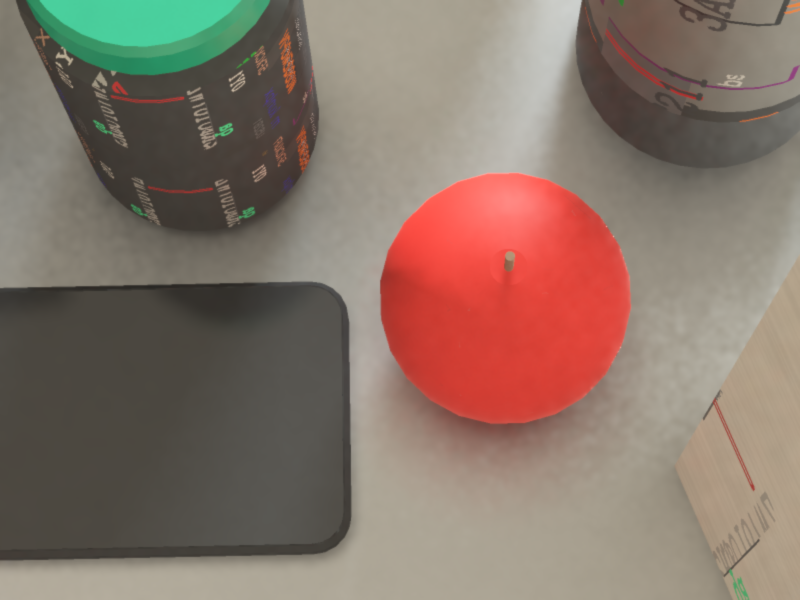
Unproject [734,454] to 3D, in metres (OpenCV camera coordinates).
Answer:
(0.081, 0.037, 0.525)

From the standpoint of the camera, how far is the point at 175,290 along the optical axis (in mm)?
616

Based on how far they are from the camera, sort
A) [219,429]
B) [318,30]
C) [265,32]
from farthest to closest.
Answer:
1. [318,30]
2. [219,429]
3. [265,32]

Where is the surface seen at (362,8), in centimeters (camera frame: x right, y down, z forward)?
(-1.1, -8.7, 64.7)

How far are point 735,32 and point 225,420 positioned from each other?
18.1 centimetres

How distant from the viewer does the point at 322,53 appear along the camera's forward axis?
0.643 metres

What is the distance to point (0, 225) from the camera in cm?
63.1

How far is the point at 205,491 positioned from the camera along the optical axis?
60.1 cm

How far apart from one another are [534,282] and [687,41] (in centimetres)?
7.3

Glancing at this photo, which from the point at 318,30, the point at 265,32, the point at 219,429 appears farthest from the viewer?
the point at 318,30

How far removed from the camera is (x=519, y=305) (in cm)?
55.8

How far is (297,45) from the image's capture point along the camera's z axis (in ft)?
1.807

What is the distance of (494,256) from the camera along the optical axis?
561 millimetres

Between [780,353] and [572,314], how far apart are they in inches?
4.82

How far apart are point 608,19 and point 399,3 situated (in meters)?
0.092

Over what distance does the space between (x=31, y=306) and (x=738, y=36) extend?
0.216m

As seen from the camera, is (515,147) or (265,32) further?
(515,147)

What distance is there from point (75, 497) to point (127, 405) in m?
0.029

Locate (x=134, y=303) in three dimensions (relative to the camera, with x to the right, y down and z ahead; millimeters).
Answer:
(-76, 1, 615)

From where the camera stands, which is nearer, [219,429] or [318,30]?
[219,429]

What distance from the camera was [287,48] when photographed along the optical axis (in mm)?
540

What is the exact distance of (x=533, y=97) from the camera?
2.095ft
